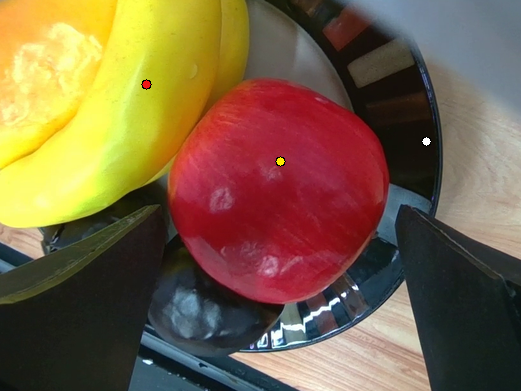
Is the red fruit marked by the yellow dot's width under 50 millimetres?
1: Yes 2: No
2
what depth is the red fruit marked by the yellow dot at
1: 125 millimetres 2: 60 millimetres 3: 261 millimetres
1
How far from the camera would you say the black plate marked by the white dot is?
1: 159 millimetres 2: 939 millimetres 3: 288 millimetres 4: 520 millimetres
1
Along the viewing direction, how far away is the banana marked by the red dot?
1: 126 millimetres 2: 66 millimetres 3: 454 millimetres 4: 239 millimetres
1
